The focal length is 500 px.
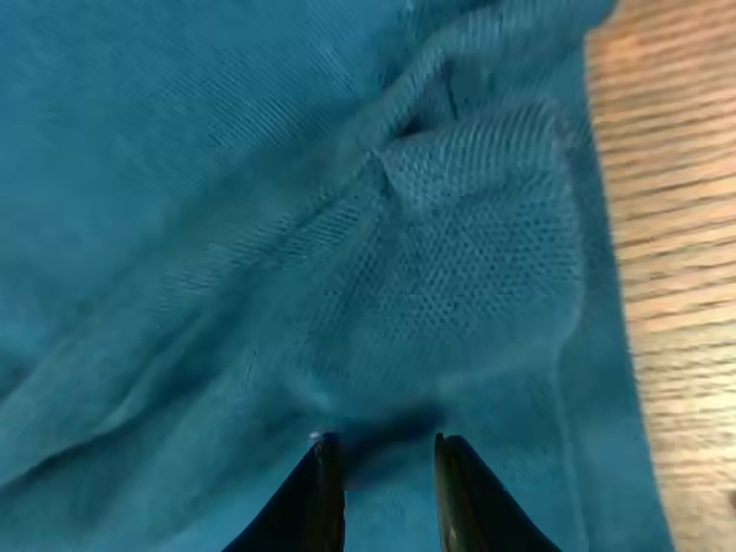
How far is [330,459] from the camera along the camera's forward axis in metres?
0.080

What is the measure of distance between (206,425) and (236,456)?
11 mm

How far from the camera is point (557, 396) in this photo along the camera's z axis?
0.104m

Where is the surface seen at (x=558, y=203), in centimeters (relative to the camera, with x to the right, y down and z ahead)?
(3.6, -1.4, 9.2)

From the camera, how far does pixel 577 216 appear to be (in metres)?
0.093

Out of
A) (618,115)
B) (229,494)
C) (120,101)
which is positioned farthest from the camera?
(229,494)

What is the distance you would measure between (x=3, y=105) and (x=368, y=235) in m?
0.085

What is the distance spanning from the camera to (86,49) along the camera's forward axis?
0.104 meters

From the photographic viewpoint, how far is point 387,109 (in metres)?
0.094

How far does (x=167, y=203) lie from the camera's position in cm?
11.1

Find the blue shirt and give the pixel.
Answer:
[221, 230]

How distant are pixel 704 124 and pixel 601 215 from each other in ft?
0.074

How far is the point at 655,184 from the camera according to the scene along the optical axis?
87 millimetres

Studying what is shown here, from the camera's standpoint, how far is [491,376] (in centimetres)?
10.6

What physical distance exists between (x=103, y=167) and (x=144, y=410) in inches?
2.32

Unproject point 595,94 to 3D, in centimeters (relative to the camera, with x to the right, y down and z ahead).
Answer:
(4.1, -3.2, 8.6)

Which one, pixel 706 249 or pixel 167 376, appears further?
pixel 167 376
